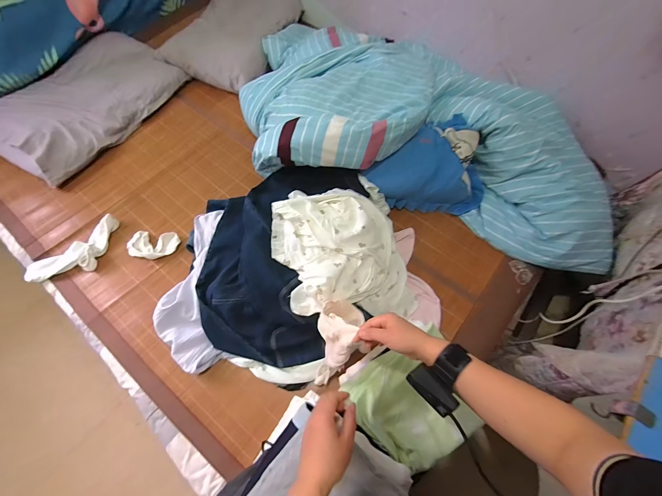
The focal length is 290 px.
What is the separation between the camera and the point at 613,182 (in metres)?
1.150

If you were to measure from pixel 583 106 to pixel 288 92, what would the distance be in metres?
1.069

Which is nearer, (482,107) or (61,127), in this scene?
(482,107)

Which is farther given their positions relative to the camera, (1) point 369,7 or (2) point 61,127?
(1) point 369,7

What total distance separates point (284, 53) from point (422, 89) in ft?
2.159

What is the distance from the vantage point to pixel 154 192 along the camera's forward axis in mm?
1011

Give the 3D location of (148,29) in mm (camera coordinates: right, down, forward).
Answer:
(-849, -1016, 1329)

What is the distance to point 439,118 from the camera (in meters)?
0.933

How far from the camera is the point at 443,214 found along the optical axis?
991 millimetres

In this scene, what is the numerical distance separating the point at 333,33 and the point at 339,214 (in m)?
0.825

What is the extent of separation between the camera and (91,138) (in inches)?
40.90

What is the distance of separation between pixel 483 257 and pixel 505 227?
12.4 centimetres

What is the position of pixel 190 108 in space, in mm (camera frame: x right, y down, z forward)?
(-588, -585, 1200)

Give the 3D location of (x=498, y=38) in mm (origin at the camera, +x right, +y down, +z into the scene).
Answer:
(601, -751, 1025)

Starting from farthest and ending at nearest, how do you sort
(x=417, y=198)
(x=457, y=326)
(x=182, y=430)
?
(x=417, y=198) > (x=457, y=326) > (x=182, y=430)

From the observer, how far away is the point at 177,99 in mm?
1219

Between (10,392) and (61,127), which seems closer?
(61,127)

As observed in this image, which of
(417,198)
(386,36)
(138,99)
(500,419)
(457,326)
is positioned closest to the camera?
(500,419)

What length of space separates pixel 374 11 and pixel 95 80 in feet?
3.798

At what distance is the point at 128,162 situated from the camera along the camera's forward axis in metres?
1.063

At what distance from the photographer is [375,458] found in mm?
522

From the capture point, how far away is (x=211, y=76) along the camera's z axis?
1.198 meters

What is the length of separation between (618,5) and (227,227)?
1266 millimetres
